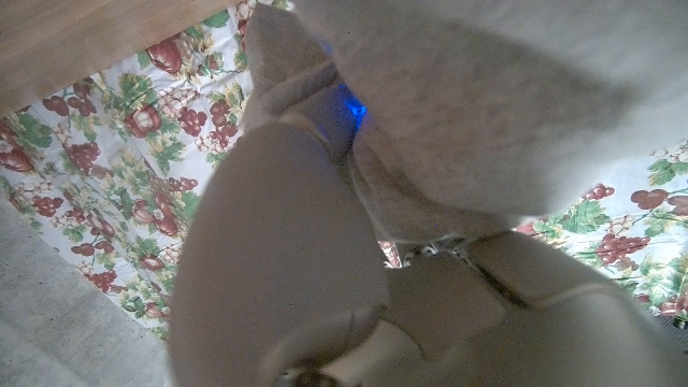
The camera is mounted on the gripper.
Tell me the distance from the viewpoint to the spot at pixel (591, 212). approx. 55.7 cm
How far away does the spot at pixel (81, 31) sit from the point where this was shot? approx. 32.4 cm
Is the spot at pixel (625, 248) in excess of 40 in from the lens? no
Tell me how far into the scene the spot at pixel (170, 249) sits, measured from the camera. approx. 66.3 cm
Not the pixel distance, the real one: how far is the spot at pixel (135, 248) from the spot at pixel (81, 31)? approx. 53.0 cm
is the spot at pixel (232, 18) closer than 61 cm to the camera yes
